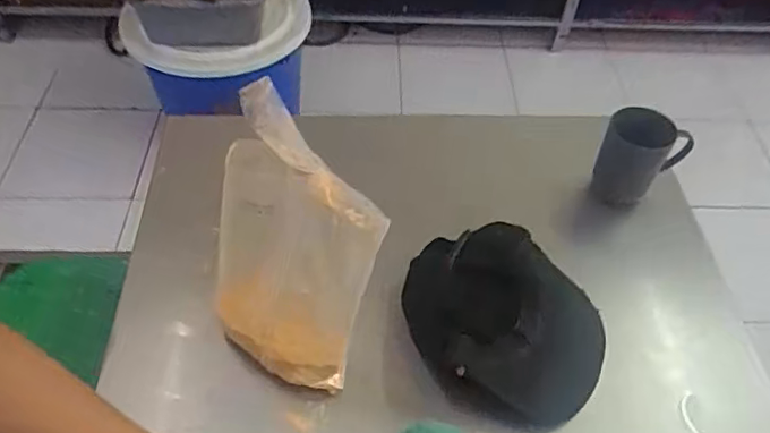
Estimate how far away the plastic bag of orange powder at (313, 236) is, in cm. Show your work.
Edge pixels: (263, 78), (332, 392)
Physical size ≈ 29.2 cm
Size in the image = √((332 − 263)² + (392 − 78)²) = 321 px
Focal length ≈ 640 px
Depth = focal length × physical size ÷ size in the image = 640 × 29.2 ÷ 321 = 58.2 cm
